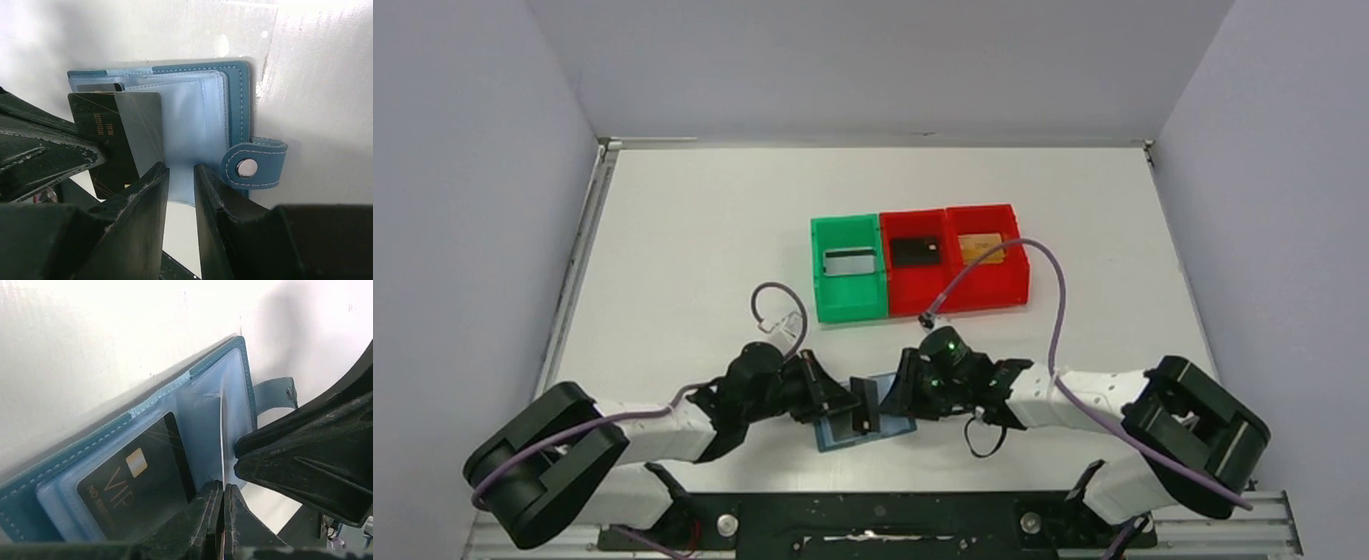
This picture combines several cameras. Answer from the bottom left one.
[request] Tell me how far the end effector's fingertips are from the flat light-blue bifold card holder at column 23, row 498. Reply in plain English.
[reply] Straight-line range from the fingertips to the flat light-blue bifold card holder at column 23, row 498: 3.2 inches.
